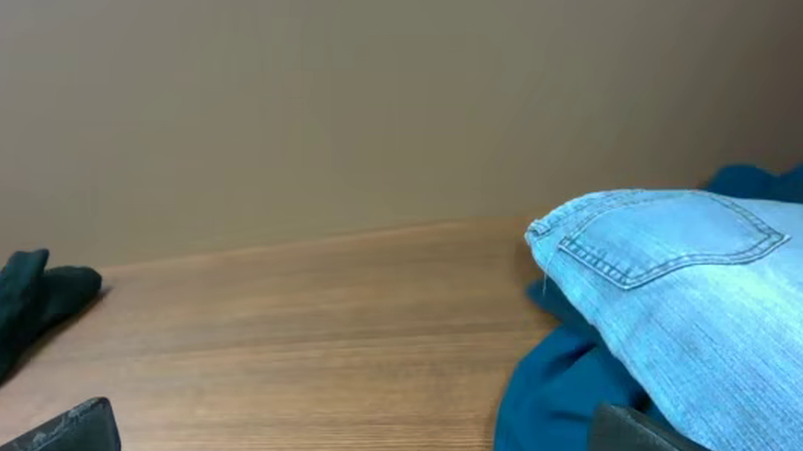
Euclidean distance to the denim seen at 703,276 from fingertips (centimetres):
29
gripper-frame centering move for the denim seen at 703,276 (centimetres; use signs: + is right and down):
+21, +7
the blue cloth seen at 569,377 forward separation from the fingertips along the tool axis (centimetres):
18
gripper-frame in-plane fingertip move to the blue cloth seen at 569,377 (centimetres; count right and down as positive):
+13, +14
